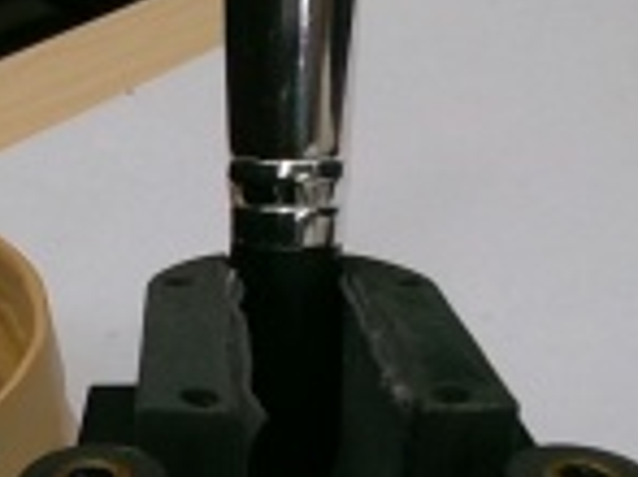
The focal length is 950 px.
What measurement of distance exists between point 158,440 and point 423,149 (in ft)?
0.85

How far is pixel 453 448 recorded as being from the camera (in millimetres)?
76

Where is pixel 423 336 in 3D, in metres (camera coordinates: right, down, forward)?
(0.009, 0.009, 0.086)

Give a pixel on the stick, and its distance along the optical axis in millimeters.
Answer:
(292,32), 85 millimeters

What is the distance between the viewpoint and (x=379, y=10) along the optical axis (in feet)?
1.32

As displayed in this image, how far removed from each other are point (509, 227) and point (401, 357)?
0.21m

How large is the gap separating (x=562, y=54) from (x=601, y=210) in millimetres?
95

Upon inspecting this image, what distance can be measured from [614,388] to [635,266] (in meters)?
0.05

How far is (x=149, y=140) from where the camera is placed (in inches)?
12.99

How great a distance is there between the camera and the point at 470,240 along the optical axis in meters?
0.29

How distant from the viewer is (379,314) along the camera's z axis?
0.295 ft

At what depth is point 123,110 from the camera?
34.7cm

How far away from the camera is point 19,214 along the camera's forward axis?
29.9 centimetres

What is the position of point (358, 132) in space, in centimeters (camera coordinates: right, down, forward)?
(1.2, -3.6, 33.3)

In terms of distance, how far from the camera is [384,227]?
11.48 inches
